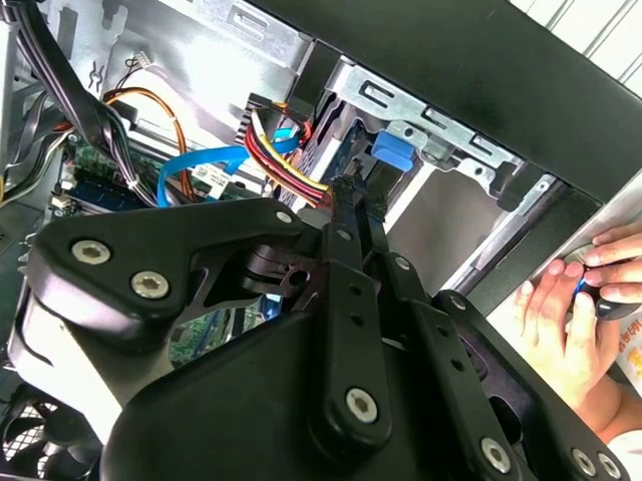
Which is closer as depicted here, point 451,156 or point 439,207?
point 451,156

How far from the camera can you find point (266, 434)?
0.197 ft

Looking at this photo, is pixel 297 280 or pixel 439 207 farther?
pixel 439 207

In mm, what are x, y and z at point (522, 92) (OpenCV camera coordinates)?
(68, -49, 133)

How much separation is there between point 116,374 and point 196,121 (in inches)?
10.75

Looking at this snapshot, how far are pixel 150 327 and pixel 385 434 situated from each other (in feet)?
0.138

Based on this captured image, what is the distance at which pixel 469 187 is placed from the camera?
23.1 cm

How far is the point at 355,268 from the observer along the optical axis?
0.102m

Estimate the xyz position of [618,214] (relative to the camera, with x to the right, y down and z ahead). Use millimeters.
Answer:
(285, -23, 375)

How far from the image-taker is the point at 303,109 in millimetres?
136

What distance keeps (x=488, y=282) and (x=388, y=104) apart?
94mm

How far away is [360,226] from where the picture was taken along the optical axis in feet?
0.459

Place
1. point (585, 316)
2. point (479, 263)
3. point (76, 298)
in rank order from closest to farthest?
point (76, 298)
point (479, 263)
point (585, 316)

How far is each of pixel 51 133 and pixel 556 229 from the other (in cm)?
32.0

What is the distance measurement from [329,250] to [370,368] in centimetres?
3.9

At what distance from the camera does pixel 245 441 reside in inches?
2.27

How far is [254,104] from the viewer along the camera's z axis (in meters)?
0.174

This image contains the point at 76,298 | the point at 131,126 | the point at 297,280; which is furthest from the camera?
the point at 131,126

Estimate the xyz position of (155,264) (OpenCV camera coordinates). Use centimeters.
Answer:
(-3.1, 0.5, 7.5)

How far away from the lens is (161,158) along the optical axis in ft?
1.037

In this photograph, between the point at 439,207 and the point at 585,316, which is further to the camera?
the point at 585,316

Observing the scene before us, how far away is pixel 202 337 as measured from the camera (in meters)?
0.417

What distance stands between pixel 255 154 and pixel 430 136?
2.75 inches
